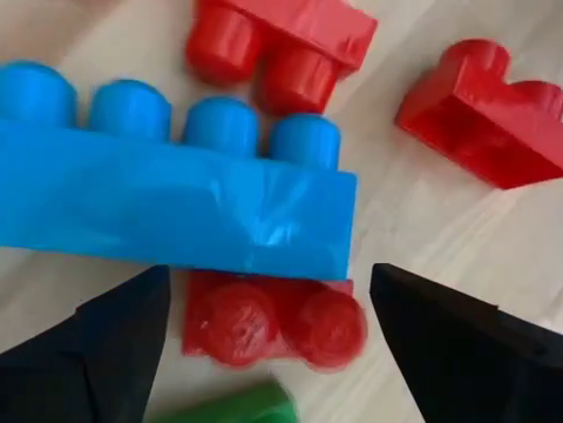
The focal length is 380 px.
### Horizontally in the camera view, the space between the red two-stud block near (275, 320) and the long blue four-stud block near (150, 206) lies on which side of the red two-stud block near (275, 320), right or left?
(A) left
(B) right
(A)

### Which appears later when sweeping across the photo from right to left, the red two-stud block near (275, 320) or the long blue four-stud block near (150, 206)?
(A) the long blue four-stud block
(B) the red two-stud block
(A)

